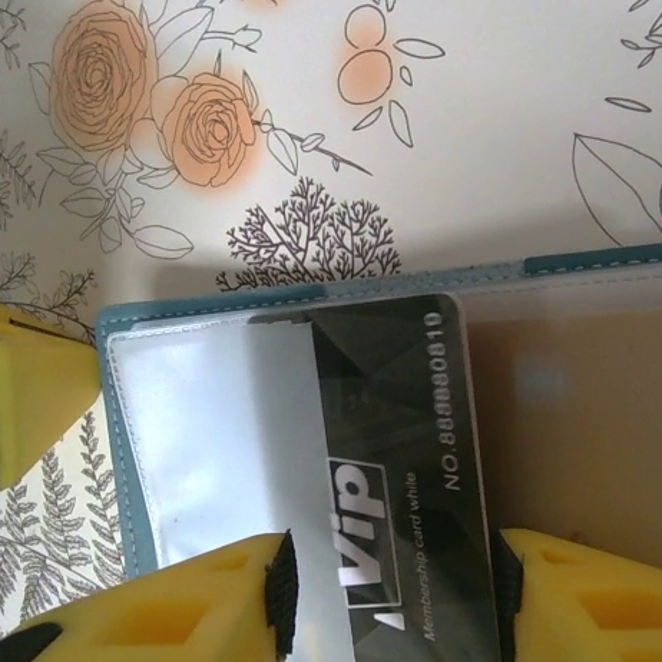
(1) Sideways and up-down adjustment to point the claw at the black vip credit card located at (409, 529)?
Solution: right by 2 mm; up by 5 mm
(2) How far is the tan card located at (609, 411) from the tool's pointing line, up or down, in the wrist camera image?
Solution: up by 26 mm
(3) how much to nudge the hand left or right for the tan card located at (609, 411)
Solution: right by 33 mm
